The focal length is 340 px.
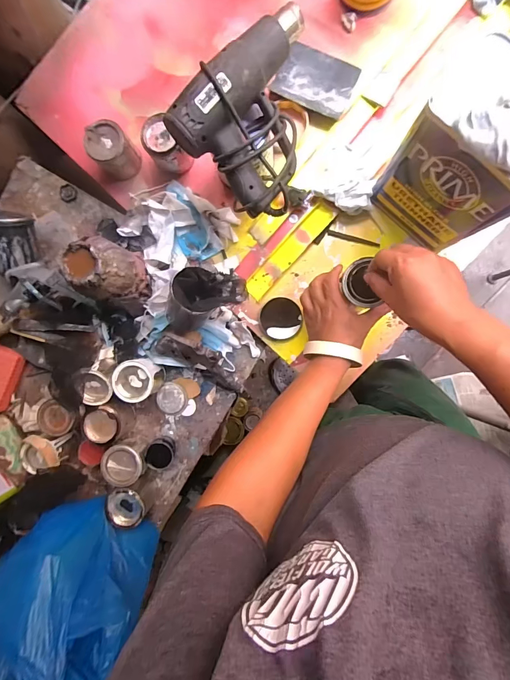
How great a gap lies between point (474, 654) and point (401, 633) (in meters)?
0.04

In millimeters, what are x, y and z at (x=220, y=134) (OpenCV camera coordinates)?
(-45, -269, 443)

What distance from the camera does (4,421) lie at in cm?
64.9

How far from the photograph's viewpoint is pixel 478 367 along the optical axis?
1.131 ft

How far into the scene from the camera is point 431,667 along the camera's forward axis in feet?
0.59

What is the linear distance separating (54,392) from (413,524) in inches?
23.08

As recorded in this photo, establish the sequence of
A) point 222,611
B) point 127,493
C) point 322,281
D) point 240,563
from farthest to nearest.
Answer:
point 127,493 → point 322,281 → point 240,563 → point 222,611

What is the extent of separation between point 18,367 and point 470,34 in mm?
1004

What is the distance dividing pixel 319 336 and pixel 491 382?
0.23 meters

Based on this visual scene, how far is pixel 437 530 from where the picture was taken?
262mm

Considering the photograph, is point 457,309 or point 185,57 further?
point 185,57

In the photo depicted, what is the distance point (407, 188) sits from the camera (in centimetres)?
50.8

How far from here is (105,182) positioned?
63.5 centimetres

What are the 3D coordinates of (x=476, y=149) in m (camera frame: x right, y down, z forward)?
(0.225, -0.194, 0.344)

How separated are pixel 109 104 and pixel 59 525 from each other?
28.81 inches

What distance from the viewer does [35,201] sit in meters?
0.66

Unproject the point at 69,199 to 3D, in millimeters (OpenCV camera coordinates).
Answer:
(-358, -272, 655)

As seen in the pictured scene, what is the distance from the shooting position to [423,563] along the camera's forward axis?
0.24m

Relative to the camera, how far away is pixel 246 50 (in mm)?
419

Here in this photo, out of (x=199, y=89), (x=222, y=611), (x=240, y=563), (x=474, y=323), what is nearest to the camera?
(x=222, y=611)

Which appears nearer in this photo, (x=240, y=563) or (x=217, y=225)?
(x=240, y=563)

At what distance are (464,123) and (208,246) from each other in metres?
0.42
